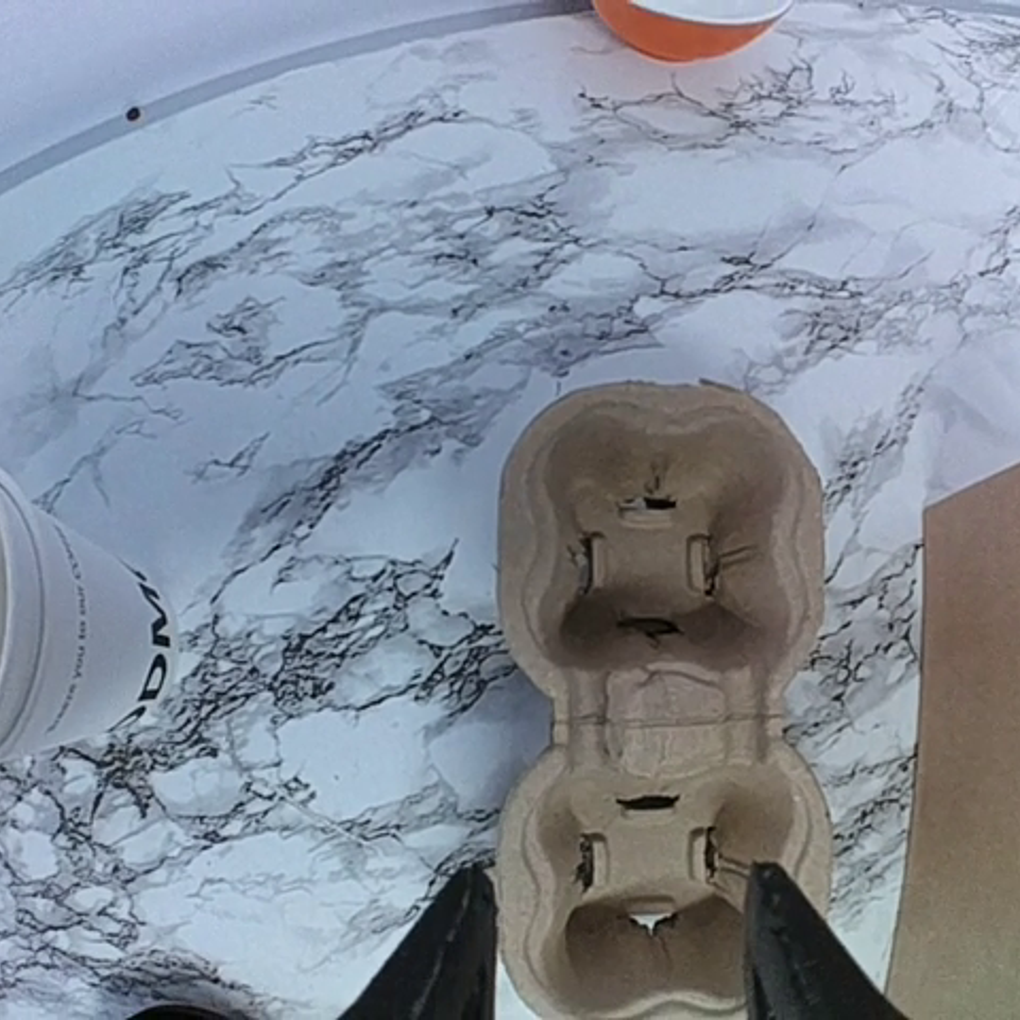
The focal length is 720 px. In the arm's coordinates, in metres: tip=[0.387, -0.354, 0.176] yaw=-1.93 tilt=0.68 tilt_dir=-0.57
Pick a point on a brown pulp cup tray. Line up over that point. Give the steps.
Brown pulp cup tray: at (664, 557)
Spot straight below the gripper: (555, 793)
Gap right in the picture ≈ 0.043 m
Gap up in the picture ≈ 0.079 m
Picture right, in the arm's axes = (cos(yaw), sin(yaw)) = (cos(-1.93), sin(-1.93)) = (-0.352, -0.936)
Picture up, in the arm's axes = (-sin(yaw), cos(yaw)) = (0.936, -0.352)
Move = gap right · picture right + gap up · picture up = 0.043 · (-0.352, -0.936) + 0.079 · (0.936, -0.352) = (0.059, -0.068) m
Goal = tip + move = (0.387, -0.354) + (0.059, -0.068) = (0.446, -0.422) m
Length of the move = √(0.059² + (-0.068)²) = 0.090 m
Lined up before the move (within 0.02 m)? 0.090 ≥ 0.02, so no
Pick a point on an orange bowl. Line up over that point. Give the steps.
Orange bowl: at (664, 37)
Spot straight below the gripper: (555, 793)
Gap right in the picture ≈ 0.050 m
Gap up in the picture ≈ 0.338 m
Picture right, in the arm's axes = (cos(yaw), sin(yaw)) = (cos(-1.93), sin(-1.93)) = (-0.352, -0.936)
Picture up, in the arm's axes = (-sin(yaw), cos(yaw)) = (0.936, -0.352)
Move = gap right · picture right + gap up · picture up = 0.050 · (-0.352, -0.936) + 0.338 · (0.936, -0.352) = (0.299, -0.166) m
Goal = tip + move = (0.387, -0.354) + (0.299, -0.166) = (0.686, -0.520) m
Length of the move = √(0.299² + (-0.166)²) = 0.342 m
Lined up before the move (within 0.02 m)? 0.342 ≥ 0.02, so no
